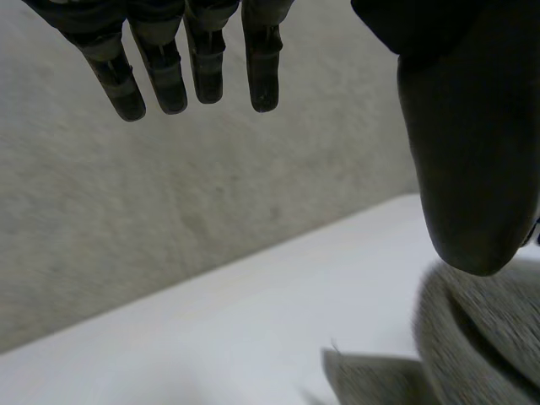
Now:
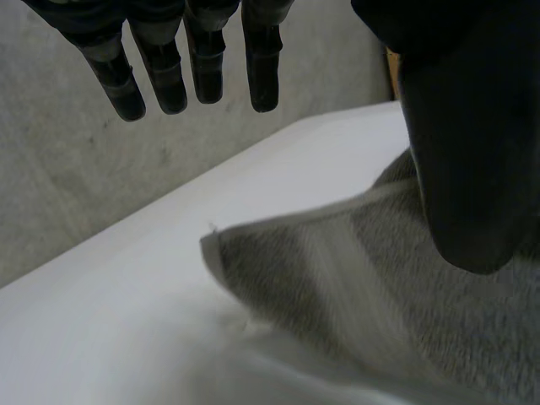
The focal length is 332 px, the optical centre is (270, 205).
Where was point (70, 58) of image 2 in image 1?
[220, 120]
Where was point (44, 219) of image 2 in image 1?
[168, 252]
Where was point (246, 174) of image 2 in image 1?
[352, 246]
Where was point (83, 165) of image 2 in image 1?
[208, 210]
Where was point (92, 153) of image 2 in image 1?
[217, 201]
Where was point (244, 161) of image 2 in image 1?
[348, 230]
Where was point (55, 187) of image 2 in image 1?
[183, 226]
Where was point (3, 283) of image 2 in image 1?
[127, 300]
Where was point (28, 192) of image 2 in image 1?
[162, 227]
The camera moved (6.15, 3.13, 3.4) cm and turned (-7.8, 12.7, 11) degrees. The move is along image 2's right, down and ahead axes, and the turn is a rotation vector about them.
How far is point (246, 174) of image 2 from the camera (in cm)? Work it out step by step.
In image 1: (352, 246)
Lens distortion: small
Without the rotation = (352, 246) rotated by (7.8, -12.7, -11) degrees = (279, 191)
Parallax in x = 279 - 246 = 33 px
Pixels from centre = 279 - 270 = 9 px
Depth = (focal length * move right - pixels from centre * move ahead) / parallax = (332 * 6.15 - 9 * 3.4) / 33 = (2041.8 - 30.6) / 33 = 2011.2 / 33 = 60.9 cm
